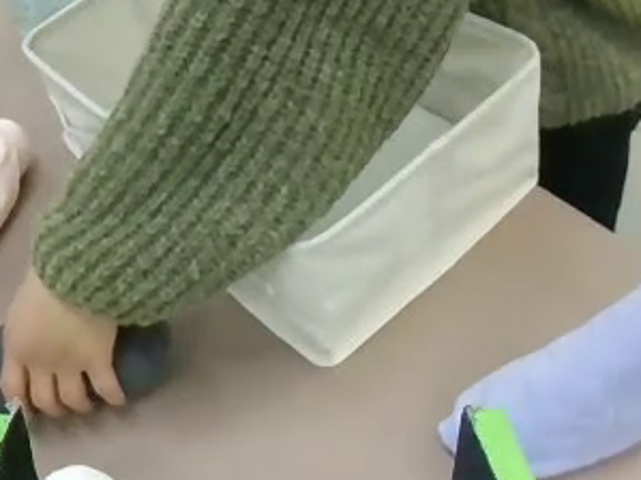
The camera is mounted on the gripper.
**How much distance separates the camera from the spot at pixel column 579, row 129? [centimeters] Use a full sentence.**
From the lens, the spot at pixel column 579, row 129 is about 76.1 cm away.

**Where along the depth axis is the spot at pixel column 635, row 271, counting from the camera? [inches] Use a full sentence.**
The spot at pixel column 635, row 271 lies at roughly 24.8 in from the camera.

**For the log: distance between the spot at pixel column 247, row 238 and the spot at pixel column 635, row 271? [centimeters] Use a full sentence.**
The spot at pixel column 247, row 238 and the spot at pixel column 635, row 271 are 35.6 cm apart.

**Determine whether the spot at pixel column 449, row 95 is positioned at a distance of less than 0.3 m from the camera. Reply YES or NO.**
NO

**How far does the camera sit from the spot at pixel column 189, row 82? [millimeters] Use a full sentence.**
The depth of the spot at pixel column 189, row 82 is 425 mm.

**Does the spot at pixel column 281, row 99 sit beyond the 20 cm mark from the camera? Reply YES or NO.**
YES

